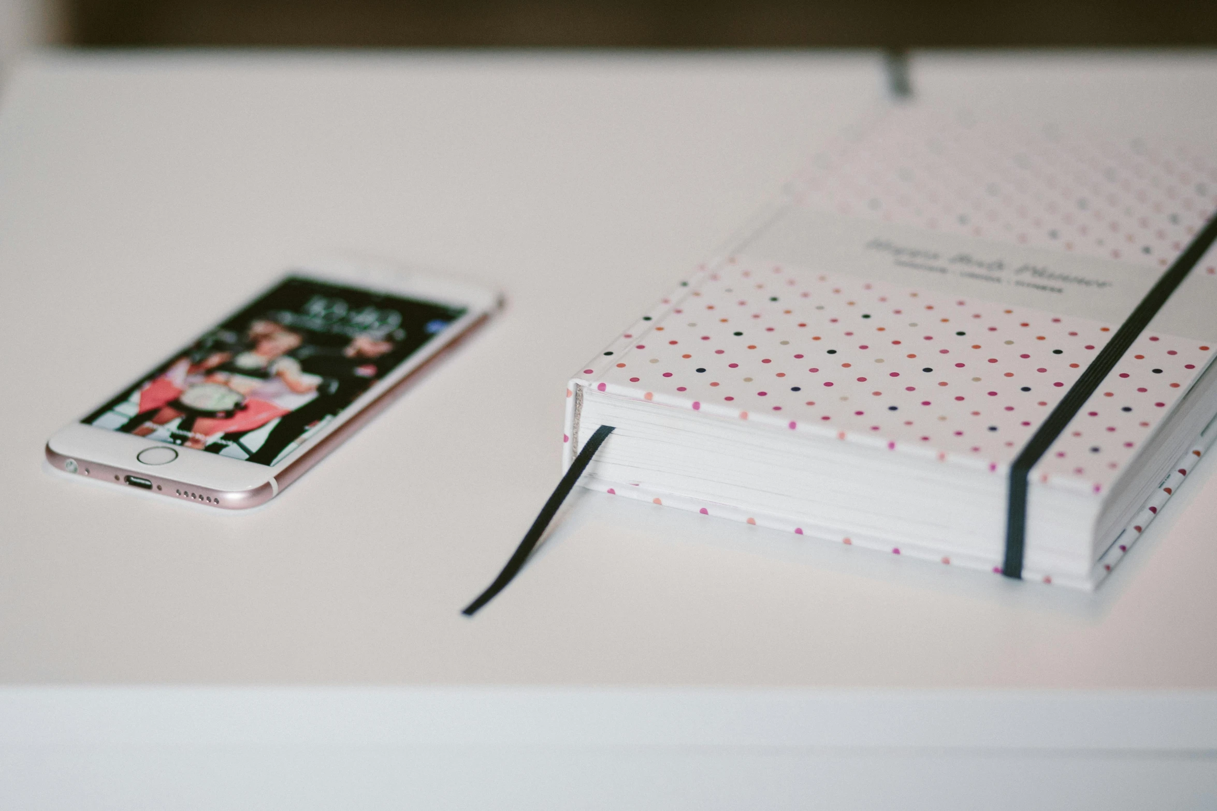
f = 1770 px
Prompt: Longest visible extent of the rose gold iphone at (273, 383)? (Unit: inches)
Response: Maybe 5.0 inches.

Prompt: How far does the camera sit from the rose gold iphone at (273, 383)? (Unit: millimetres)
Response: 498 millimetres, roughly.

